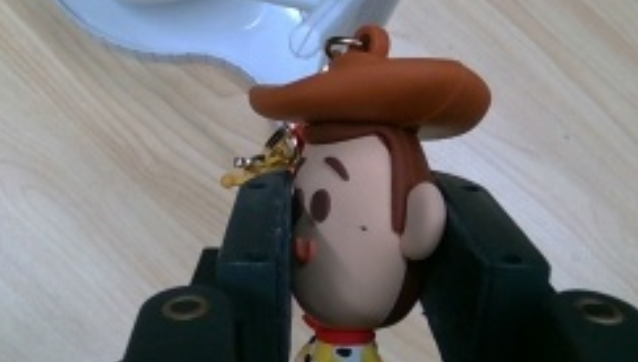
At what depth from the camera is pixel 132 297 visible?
32.2 cm

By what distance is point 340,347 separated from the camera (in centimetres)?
10.0

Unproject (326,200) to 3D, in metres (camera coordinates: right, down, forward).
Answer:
(0.001, 0.003, 0.099)

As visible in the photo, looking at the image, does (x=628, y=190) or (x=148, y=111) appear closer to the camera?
(x=148, y=111)

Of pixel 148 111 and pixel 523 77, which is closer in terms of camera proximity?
pixel 148 111

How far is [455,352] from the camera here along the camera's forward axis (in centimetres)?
8.7

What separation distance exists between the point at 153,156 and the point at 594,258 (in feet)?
0.916

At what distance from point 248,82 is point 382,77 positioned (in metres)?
0.261

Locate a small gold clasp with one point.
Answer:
(263, 163)

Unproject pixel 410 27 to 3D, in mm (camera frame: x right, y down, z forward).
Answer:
(58, -96, 363)

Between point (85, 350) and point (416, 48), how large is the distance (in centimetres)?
26.7

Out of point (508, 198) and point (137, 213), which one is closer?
point (137, 213)

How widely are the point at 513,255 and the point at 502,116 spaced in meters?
0.302

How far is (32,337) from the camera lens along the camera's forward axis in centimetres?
31.3

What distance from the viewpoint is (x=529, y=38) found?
0.372 metres

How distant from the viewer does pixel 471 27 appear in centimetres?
36.8

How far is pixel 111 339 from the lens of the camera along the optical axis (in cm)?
31.8

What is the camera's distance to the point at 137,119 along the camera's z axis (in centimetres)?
33.5
